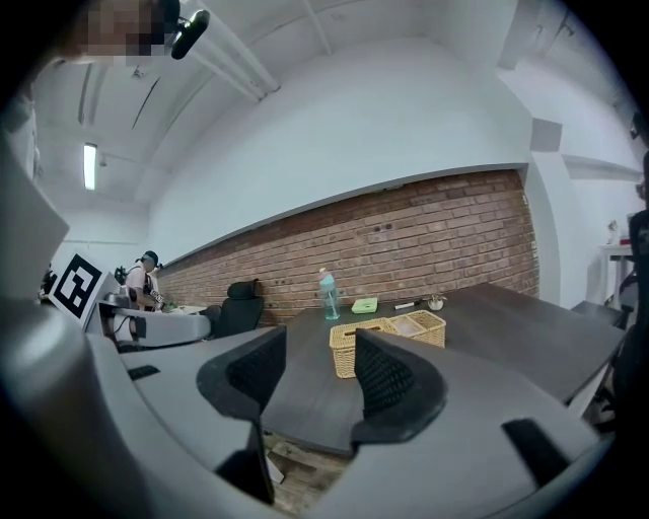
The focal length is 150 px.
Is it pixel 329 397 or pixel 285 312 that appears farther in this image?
pixel 285 312

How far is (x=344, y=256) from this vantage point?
0.972 m

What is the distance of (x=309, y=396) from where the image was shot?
0.931 feet

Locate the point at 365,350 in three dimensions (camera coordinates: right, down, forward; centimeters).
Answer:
(2.6, 5.8, 8.3)

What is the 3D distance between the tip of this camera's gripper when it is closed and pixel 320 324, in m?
0.686

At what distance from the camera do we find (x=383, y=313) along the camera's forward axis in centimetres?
70.9

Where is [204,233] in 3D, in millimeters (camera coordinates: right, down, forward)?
(-1202, -227, 1313)

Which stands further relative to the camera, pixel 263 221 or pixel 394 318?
pixel 263 221

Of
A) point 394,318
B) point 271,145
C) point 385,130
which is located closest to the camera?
point 394,318

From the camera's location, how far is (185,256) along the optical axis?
1576 millimetres

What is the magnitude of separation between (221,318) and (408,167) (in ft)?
5.504

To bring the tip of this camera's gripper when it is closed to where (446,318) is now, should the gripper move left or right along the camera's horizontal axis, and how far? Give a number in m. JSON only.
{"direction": "right", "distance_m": 0.491}

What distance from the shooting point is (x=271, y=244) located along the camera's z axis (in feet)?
3.845

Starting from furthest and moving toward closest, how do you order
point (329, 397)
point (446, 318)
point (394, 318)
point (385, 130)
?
point (385, 130), point (446, 318), point (394, 318), point (329, 397)

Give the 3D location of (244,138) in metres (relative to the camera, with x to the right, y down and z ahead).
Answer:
(-0.724, -1.091, 1.118)

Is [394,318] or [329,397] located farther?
[394,318]

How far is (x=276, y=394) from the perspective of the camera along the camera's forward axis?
29.5 centimetres

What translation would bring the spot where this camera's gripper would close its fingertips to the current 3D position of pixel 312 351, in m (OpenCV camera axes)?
(-0.030, 0.288, 0.388)

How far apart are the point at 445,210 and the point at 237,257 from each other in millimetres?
1647

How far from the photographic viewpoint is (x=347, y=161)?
0.813 metres

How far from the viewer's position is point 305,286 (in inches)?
42.14

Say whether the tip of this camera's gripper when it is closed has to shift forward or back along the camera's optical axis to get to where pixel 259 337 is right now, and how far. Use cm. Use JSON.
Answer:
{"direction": "back", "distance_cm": 3.0}

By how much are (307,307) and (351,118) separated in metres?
1.339

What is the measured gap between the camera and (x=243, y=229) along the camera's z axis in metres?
1.145

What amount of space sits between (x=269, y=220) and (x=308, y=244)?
0.340 metres

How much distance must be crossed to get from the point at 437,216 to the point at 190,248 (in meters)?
2.317

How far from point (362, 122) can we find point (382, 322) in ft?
3.631
